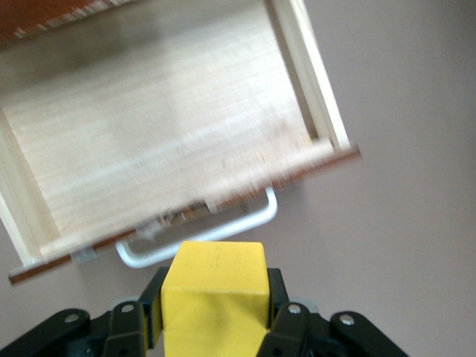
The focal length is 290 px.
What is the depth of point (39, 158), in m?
0.305
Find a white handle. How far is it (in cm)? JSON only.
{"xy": [136, 260], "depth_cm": 31.3}
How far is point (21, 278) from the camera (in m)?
0.265
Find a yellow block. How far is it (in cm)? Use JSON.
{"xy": [216, 288], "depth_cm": 13.0}
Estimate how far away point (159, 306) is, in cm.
13.1
